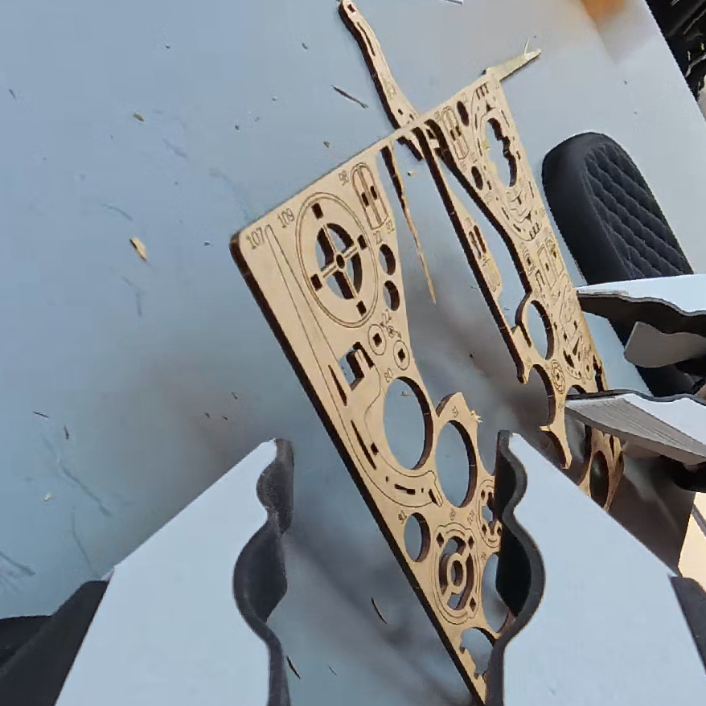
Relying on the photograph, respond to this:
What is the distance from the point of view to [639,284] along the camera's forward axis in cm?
27.9

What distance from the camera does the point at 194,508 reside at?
0.107 metres

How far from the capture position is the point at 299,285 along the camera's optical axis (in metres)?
0.151

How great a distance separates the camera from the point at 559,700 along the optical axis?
6.5 cm

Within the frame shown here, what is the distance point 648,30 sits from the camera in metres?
0.697

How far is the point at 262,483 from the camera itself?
115mm

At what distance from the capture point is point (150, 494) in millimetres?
156

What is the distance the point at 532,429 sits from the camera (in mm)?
276

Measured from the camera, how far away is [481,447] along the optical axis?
24.6cm

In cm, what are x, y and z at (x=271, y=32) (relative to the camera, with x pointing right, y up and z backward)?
(-2.7, 11.1, -27.5)
